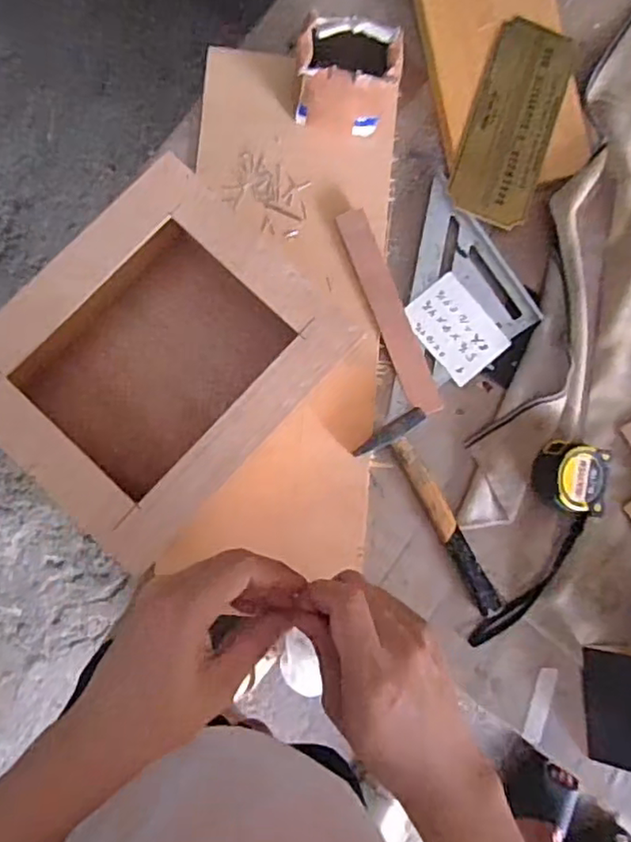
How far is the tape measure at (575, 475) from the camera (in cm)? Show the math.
Edge pixels: (530, 478), (609, 478)
True size parallel to the image plane ≈ 7.6 cm
Apparent size = 609 − 530 = 79 px
Focal length ≈ 630 px
Depth = focal length × true size / apparent size = 630 × 7.6 / 79 = 60.6 cm
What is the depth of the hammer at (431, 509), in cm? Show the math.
Edge pixels: (371, 436), (502, 608)
True size parallel to the image plane ≈ 20.6 cm
Apparent size = √((502 − 371)² + (608 − 436)²) = 216 px
Depth = focal length × true size / apparent size = 630 × 20.6 / 216 = 60.1 cm
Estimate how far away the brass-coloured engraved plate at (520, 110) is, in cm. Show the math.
Edge pixels: (543, 27), (480, 221)
True size parallel to the image plane ≈ 21.0 cm
Apparent size = √((543 − 480)² + (221 − 27)²) = 204 px
Depth = focal length × true size / apparent size = 630 × 21.0 / 204 = 64.9 cm
